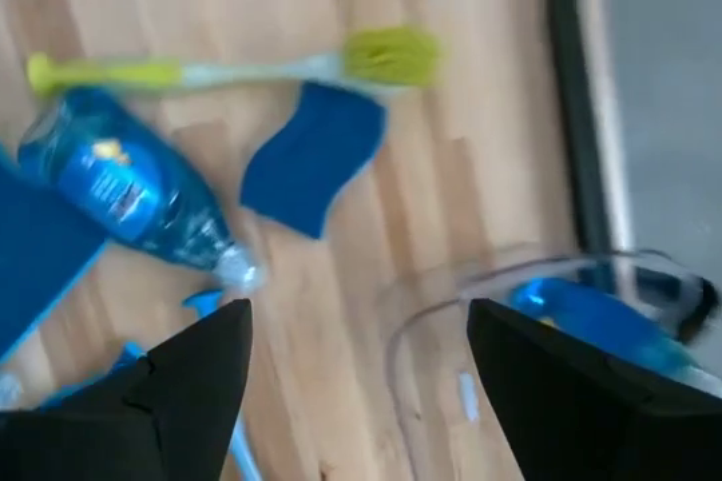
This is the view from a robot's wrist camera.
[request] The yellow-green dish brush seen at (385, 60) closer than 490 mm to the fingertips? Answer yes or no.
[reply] Yes.
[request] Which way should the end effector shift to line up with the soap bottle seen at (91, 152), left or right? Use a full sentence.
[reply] In the photo, the soap bottle seen at (91, 152) is found to the left of the gripper.
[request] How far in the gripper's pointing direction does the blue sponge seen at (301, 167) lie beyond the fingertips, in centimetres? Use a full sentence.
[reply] The along-axis distance from the fingertips to the blue sponge seen at (301, 167) works out to 19.9 cm.
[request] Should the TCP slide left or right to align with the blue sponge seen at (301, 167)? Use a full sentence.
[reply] In this image, the blue sponge seen at (301, 167) sits on the gripper's left.
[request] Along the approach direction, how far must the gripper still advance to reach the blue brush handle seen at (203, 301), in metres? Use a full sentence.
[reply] The along-axis distance from the fingertips to the blue brush handle seen at (203, 301) works out to 0.181 m.
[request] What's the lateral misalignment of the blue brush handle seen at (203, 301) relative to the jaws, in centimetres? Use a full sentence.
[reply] The lateral move that lines the hand up with the blue brush handle seen at (203, 301) is 9.9 cm left.
